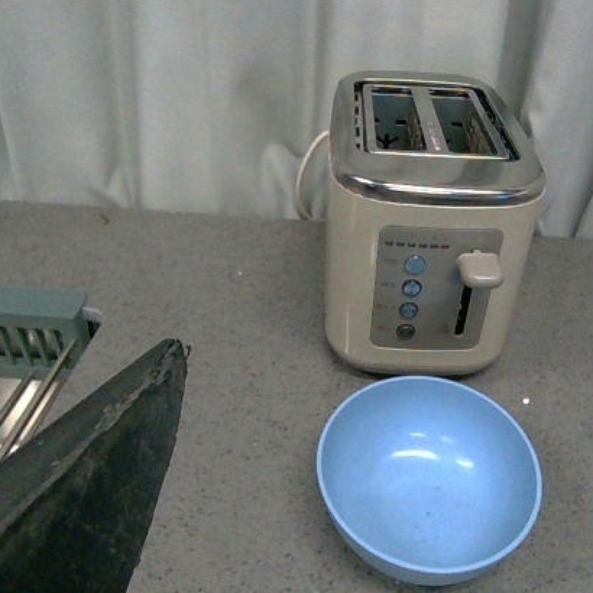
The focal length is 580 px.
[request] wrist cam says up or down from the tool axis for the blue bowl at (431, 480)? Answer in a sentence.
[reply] It has to go down to point at the blue bowl.
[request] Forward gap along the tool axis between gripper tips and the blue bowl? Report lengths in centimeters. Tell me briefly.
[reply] Approx. 18.8 centimeters.
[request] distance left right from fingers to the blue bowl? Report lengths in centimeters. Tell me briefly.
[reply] 3.8 centimeters to the right or so.
